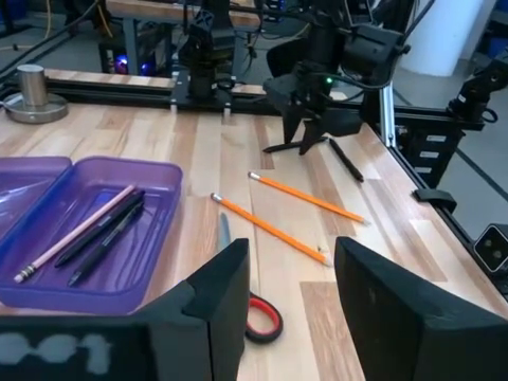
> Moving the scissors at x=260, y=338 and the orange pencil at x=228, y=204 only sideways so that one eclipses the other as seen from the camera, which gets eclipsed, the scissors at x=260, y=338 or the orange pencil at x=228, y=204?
The orange pencil.
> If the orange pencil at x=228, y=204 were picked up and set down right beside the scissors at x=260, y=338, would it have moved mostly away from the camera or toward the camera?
Toward the camera.
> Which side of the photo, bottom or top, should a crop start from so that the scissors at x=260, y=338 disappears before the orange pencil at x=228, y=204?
Bottom.
